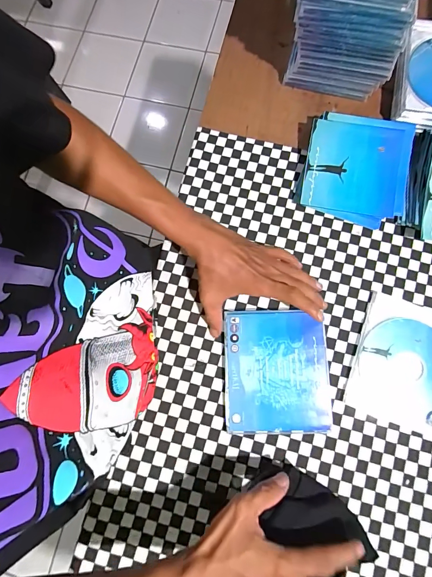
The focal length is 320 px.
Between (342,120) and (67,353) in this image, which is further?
(342,120)

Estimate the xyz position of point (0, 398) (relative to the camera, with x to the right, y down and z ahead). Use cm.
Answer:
(-11.9, 5.9, 19.4)

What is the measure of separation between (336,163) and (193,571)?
17.92 inches

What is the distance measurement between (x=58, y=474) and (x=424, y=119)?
0.535 metres

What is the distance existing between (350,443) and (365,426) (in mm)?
28

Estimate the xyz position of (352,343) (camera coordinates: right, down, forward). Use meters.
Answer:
(0.171, 0.065, 0.413)

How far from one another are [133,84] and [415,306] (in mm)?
1609

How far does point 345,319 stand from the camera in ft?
1.365

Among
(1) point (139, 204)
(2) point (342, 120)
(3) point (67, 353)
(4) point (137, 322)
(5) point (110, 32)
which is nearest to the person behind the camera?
(3) point (67, 353)

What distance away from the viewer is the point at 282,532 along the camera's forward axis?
1.187ft

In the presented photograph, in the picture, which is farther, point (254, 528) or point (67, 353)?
point (254, 528)

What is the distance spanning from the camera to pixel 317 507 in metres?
0.377

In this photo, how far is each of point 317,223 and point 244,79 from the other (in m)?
0.247

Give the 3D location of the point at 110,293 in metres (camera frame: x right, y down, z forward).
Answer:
(-0.092, 0.002, 0.290)

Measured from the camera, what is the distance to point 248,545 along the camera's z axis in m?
0.332

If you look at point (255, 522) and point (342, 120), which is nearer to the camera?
point (255, 522)

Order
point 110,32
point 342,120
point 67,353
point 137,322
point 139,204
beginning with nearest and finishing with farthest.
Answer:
1. point 67,353
2. point 137,322
3. point 139,204
4. point 342,120
5. point 110,32

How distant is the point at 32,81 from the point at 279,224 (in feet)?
1.009

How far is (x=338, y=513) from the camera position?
384 millimetres

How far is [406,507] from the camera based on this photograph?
398 mm

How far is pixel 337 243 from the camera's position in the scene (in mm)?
424

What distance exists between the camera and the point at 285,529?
36.4cm

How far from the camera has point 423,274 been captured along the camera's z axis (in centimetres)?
41.4
